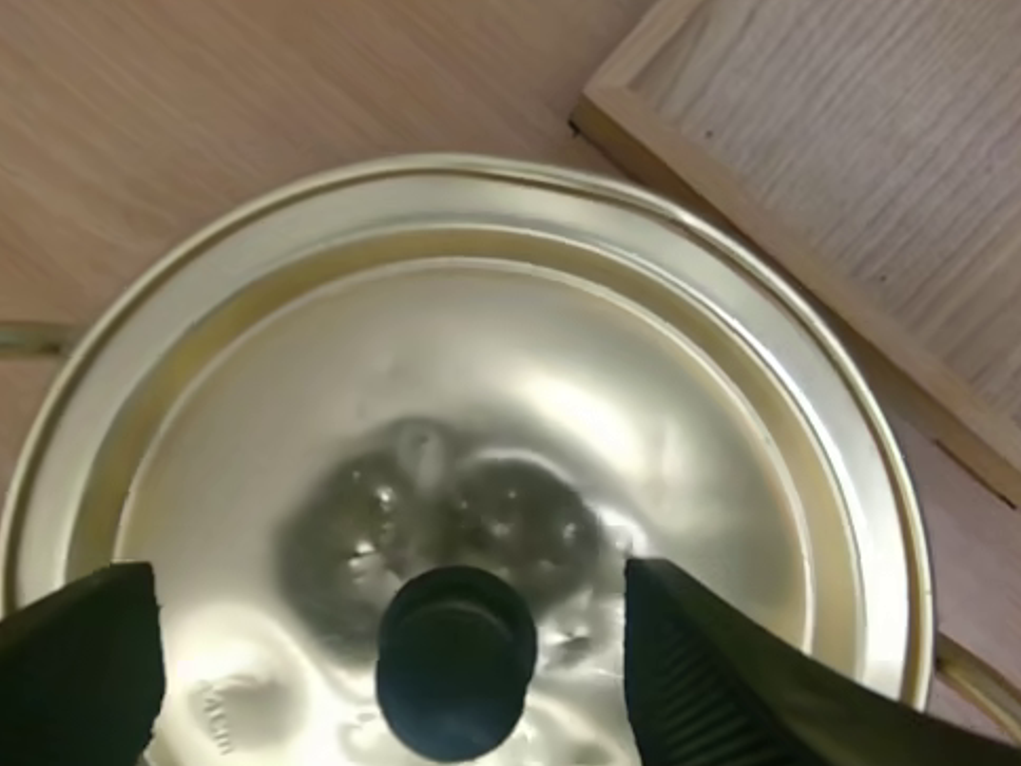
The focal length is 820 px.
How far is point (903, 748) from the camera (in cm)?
6.2
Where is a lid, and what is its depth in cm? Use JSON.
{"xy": [486, 391], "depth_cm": 14.9}
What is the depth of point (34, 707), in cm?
8.5
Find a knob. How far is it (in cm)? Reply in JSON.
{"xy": [454, 661], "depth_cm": 12.2}
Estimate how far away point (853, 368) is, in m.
0.15
